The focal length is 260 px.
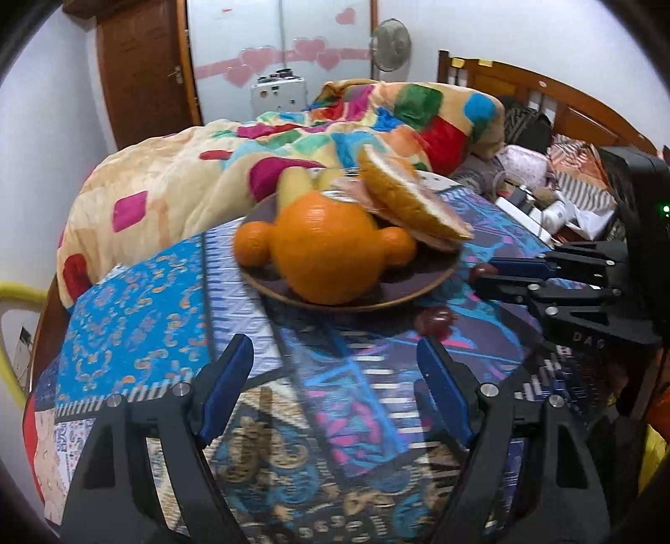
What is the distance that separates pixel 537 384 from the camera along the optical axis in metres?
0.11

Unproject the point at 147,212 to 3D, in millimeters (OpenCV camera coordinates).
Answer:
(-351, -108, 378)

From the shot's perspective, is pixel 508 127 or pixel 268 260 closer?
pixel 268 260

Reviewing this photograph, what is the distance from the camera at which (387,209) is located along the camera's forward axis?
178 millimetres

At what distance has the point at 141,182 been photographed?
42.3cm

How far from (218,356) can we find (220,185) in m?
0.34

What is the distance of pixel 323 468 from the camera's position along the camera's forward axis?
0.10 m

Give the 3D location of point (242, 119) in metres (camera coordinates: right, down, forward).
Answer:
(-0.711, -1.153, 1.629)

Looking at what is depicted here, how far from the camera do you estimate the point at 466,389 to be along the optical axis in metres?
0.07

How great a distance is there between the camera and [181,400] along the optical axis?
0.206 feet

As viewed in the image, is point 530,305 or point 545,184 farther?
point 545,184

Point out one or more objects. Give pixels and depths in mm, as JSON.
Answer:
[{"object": "loose grape", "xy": [433, 320], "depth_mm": 147}, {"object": "patterned cloth", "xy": [146, 301], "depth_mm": 186}, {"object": "plate", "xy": [418, 280], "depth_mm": 166}]

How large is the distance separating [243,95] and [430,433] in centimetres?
211.3

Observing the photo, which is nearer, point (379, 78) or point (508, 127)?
point (508, 127)

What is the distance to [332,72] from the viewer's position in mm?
1627

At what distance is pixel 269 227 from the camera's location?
175 millimetres

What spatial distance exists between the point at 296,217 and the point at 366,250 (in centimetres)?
3.9

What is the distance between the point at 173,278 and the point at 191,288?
0.03 m
